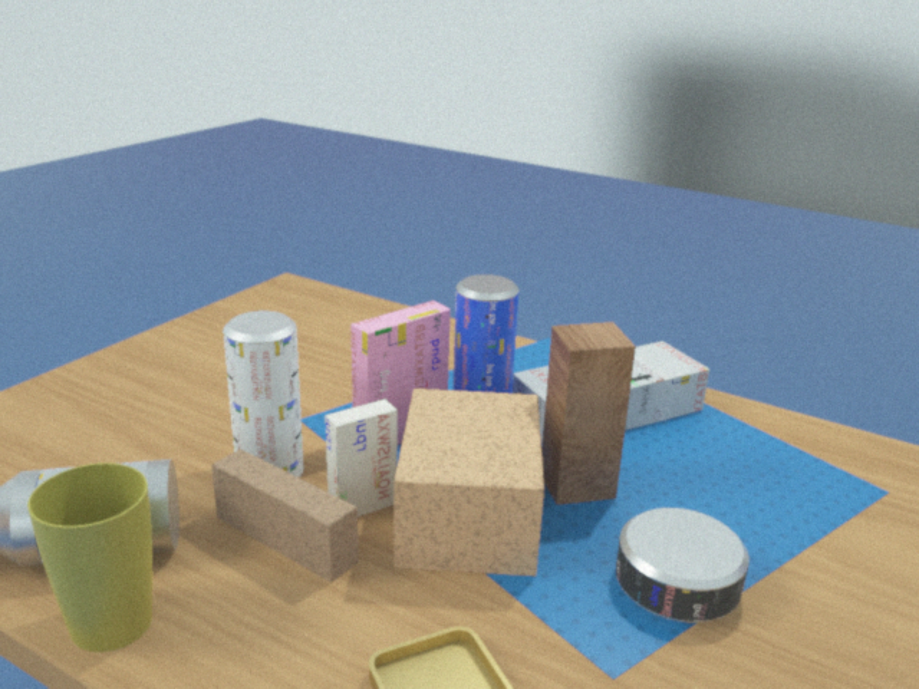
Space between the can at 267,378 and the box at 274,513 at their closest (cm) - 1.4 cm
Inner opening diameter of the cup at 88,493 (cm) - 6.3 cm
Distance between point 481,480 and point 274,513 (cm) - 14.7 cm
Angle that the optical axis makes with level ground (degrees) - 25 degrees
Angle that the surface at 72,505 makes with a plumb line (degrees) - 3 degrees
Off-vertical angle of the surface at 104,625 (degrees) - 7 degrees
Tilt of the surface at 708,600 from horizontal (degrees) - 90 degrees
